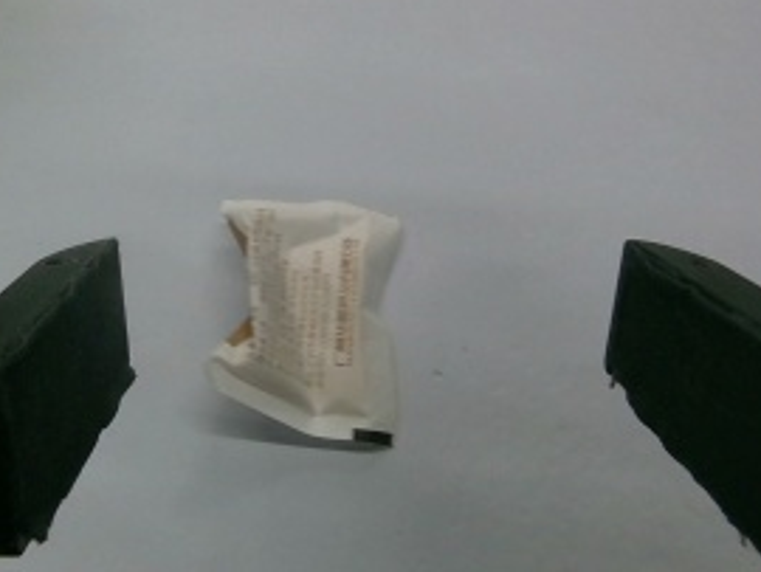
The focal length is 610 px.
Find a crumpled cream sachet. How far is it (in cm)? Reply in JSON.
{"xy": [314, 316], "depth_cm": 15.4}
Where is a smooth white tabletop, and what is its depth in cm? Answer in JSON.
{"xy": [511, 66], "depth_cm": 21.3}
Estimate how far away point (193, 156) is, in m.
0.195
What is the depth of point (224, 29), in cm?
22.9
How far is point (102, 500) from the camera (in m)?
0.139
